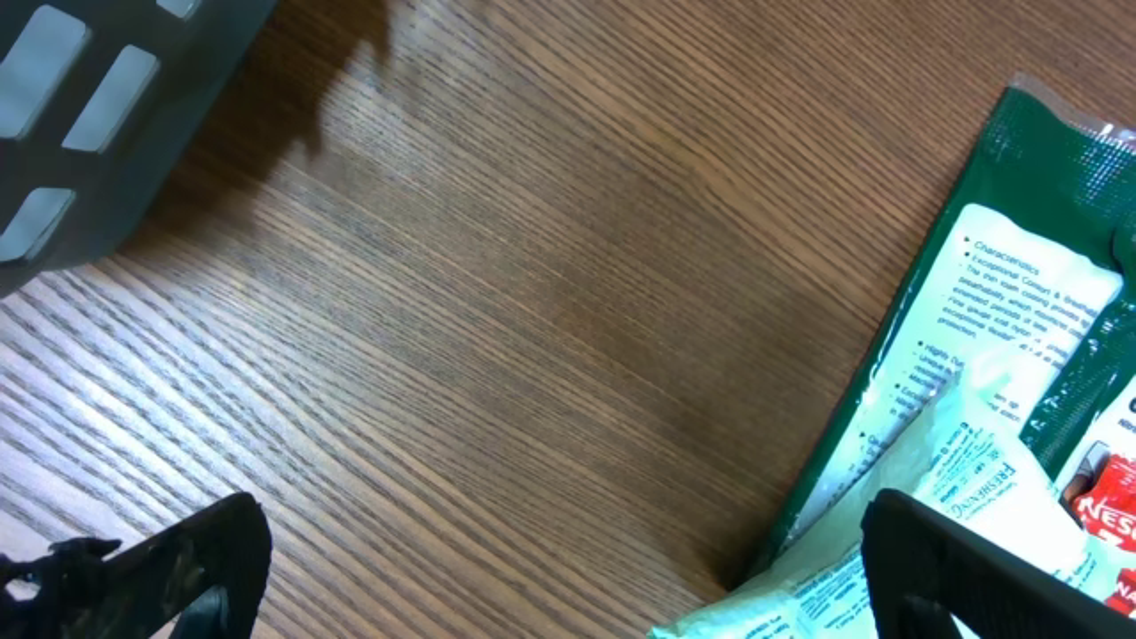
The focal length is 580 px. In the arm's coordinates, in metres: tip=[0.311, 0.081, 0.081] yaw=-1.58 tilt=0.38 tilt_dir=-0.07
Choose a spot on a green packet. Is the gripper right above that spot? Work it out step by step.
Green packet: at (1016, 274)
Spot straight below the gripper: (560, 402)
Error right in the image ≈ 0.140 m
Error up in the image ≈ 0.042 m
Image right, in the arm's axes = (cos(yaw), sin(yaw)) = (cos(-1.58), sin(-1.58)) = (-0.009, -1.000)
Image up, in the arm's axes = (-sin(yaw), cos(yaw)) = (1.000, -0.009)
Move = error right × image right + error up × image up = 0.140 × (-0.009, -1.000) + 0.042 × (1.000, -0.009) = (0.041, -0.140) m
Goal = tip + move = (0.311, 0.081) + (0.041, -0.140) = (0.352, -0.059) m
Length of the move = √(0.041² + (-0.140)²) = 0.146 m
Lined up (within 0.02 m)? 0.146 ≥ 0.02, so no
